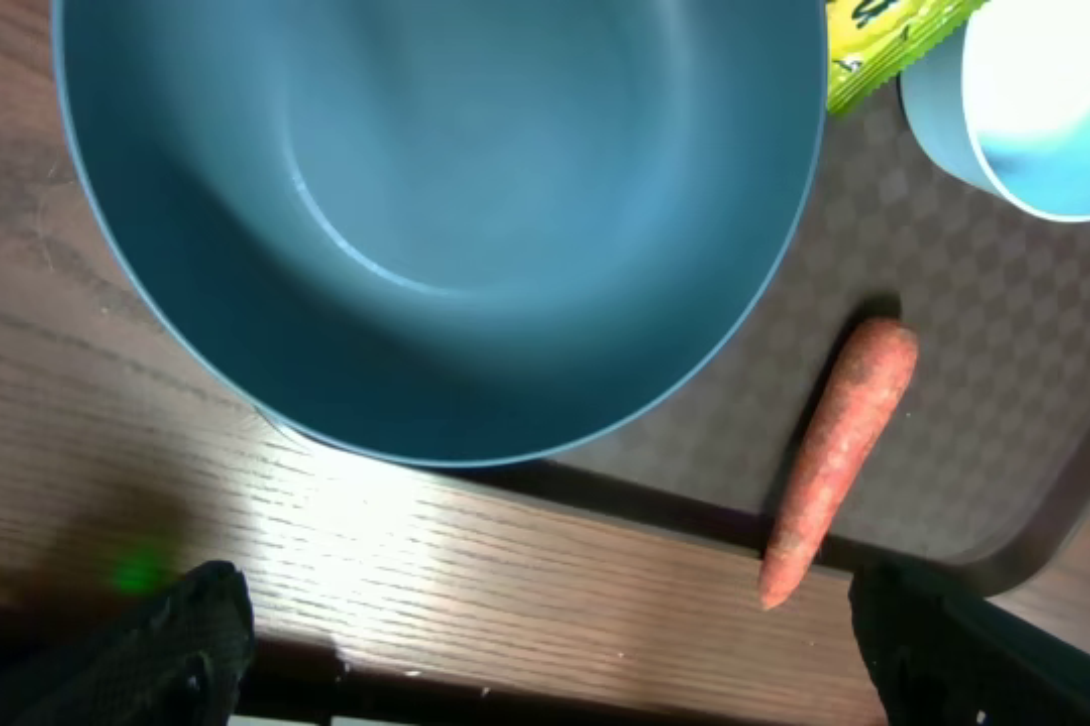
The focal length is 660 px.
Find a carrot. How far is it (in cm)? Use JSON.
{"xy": [875, 364], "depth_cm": 26.0}
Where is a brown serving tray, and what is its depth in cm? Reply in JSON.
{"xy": [1040, 303], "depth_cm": 29.7}
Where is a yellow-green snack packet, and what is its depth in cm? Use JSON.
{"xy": [885, 31], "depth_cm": 20.2}
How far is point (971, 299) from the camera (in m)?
0.288
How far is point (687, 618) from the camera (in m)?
0.322
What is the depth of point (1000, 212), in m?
0.276
